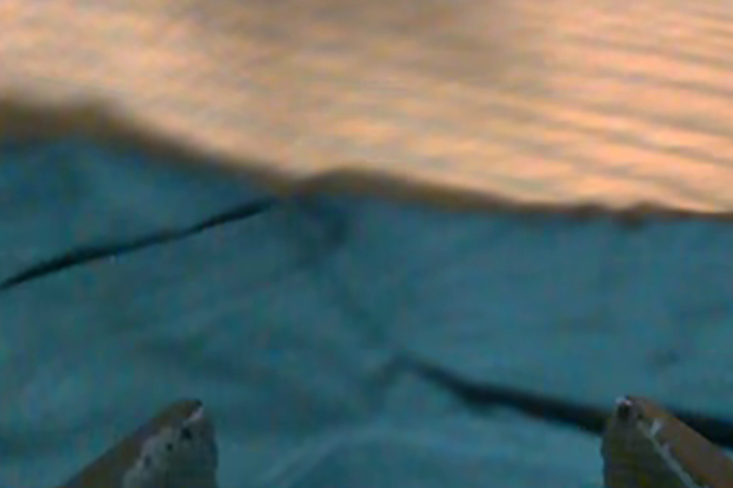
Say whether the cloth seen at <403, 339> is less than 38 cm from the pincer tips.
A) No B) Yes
B) Yes
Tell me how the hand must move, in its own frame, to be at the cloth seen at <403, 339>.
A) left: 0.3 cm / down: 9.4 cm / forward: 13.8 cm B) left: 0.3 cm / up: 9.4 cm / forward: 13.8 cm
A) left: 0.3 cm / down: 9.4 cm / forward: 13.8 cm
